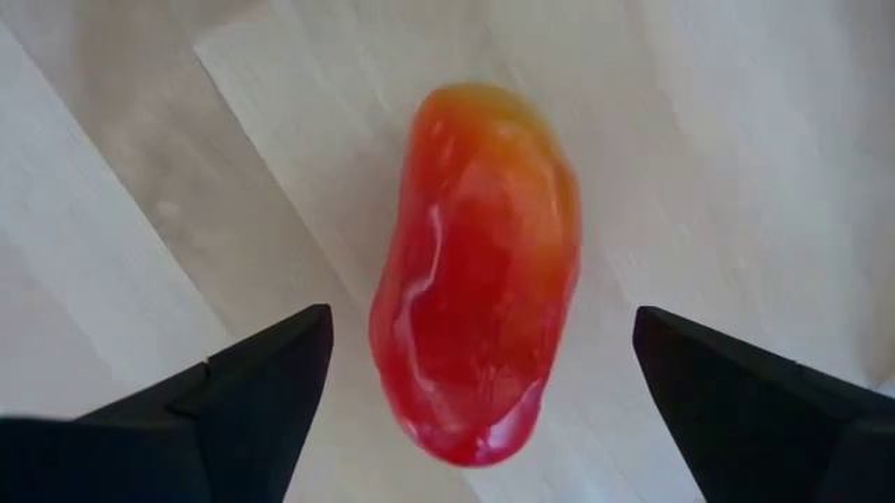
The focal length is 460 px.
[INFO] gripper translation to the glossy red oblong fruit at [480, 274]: Left by 0.0 in; up by 0.3 in; forward by 0.7 in.
